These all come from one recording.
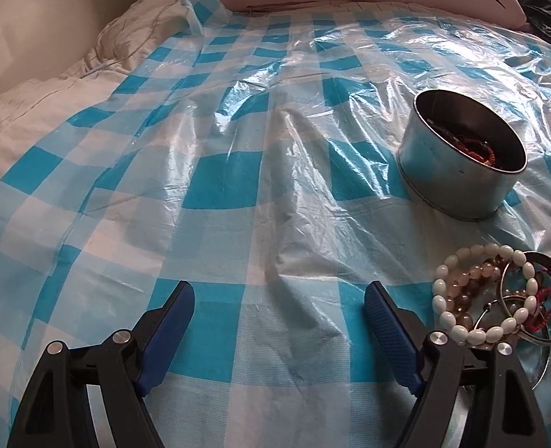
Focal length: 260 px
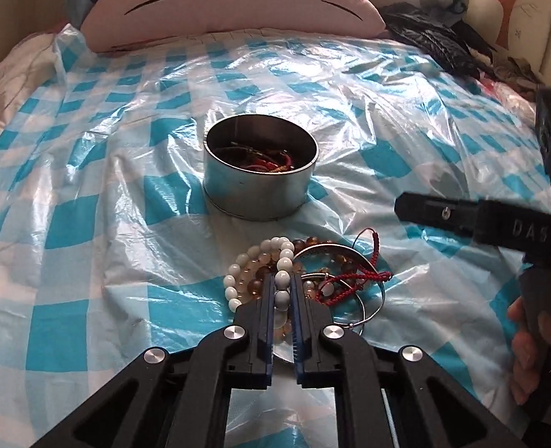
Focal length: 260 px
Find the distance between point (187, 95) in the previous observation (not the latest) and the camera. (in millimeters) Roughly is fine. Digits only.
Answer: 271
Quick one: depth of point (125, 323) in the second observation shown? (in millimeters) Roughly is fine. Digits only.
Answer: 126
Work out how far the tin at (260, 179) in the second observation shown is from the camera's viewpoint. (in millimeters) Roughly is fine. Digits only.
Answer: 181
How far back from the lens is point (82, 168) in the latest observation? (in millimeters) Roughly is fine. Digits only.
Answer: 225
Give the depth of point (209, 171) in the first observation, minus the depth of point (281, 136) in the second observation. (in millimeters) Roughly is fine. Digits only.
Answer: -50
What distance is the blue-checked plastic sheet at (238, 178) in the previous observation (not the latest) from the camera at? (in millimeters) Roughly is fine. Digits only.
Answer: 190
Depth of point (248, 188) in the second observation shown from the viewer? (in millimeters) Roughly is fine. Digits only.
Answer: 189
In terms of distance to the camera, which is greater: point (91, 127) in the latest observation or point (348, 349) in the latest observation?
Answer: point (91, 127) in the latest observation
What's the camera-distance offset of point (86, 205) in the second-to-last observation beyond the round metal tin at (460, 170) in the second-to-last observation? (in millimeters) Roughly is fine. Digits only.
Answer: 36
